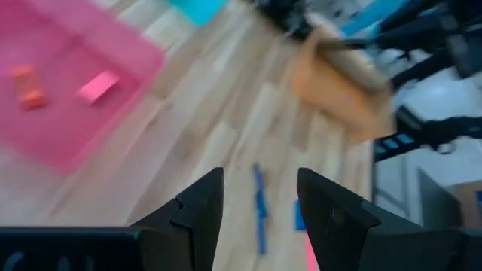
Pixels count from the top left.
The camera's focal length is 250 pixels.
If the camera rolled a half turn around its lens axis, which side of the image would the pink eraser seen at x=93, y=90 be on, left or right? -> right
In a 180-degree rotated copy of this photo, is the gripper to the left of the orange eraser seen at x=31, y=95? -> yes
